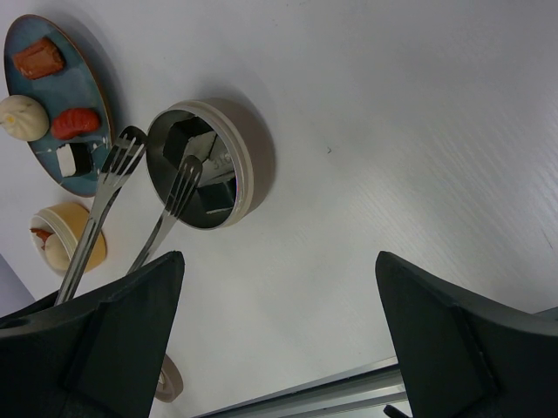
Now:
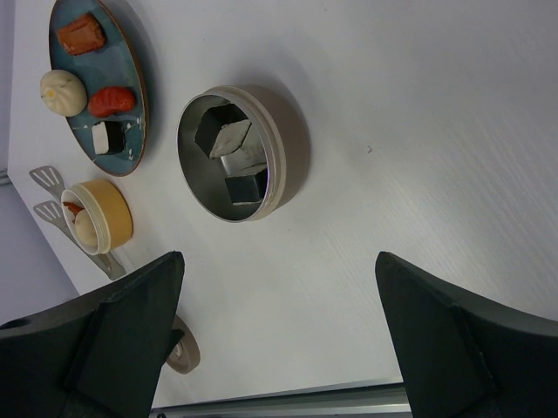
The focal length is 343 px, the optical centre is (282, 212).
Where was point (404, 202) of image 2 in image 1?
[365, 196]
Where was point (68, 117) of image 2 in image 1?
[30, 142]
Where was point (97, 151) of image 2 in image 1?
[63, 174]
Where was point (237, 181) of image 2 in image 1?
[209, 189]
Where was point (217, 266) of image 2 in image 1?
[195, 277]
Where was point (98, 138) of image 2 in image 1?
[64, 161]
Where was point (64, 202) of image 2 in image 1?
[31, 228]
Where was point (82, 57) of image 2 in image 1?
[41, 81]
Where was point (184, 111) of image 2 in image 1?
[151, 127]
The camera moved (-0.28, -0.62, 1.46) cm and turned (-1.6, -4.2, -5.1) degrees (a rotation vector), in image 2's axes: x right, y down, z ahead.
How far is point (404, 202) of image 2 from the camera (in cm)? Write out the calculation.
Same point in image 1: (365, 196)
Lens distortion: small
Corrected for the turn = (365, 196) rotated by (1.6, 4.2, 5.1) degrees = (394, 195)
Shift in x = 394 - 404 = -10 px
Pixels from centre = 394 - 282 = 112 px
Depth = (focal length * move right - pixels from centre * move ahead) / shift = (343 * (-0.28) - 112 * 1.46) / (-10) = (-96.04 - 163.52) / (-10) = -259.56 / (-10) = 26.0 cm
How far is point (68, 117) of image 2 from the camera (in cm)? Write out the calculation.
Same point in image 1: (30, 142)
Lens distortion: small
Corrected for the turn = (30, 142) rotated by (1.6, 4.2, 5.1) degrees = (72, 115)
Shift in x = 72 - 68 = 4 px, too small to triangulate
Depth: about 48.2 cm
